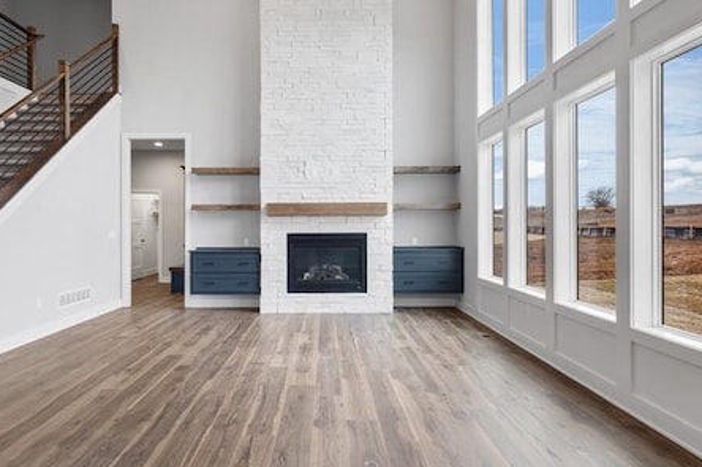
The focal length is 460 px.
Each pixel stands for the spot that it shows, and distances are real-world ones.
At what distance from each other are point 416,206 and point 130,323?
405 cm

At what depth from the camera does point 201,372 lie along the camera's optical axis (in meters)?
3.62

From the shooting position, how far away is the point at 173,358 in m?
4.01

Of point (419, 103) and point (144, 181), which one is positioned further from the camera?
point (144, 181)

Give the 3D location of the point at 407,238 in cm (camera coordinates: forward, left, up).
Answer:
(692, -82, -6)

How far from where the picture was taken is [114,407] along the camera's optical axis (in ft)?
9.43

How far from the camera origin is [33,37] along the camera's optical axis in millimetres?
6419

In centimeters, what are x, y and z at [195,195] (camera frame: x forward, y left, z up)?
(672, 232, 57)

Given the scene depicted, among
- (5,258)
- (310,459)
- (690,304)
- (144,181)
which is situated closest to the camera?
(310,459)

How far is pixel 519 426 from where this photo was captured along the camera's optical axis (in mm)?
2721

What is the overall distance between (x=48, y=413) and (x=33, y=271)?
2.42 m

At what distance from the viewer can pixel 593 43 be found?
333cm

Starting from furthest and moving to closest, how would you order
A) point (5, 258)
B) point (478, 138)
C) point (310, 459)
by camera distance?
point (478, 138), point (5, 258), point (310, 459)

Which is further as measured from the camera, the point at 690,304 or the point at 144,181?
the point at 144,181

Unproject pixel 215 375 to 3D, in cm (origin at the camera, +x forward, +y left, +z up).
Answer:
(356, 106, -110)

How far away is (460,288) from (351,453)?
449cm

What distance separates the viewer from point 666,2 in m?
2.64

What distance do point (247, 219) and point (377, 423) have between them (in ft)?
15.1

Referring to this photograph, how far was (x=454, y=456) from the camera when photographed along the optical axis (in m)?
2.34

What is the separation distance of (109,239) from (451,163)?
16.4 feet

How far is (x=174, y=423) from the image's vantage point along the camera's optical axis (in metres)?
2.66

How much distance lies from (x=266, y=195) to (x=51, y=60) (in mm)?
5334

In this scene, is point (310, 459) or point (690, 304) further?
point (690, 304)
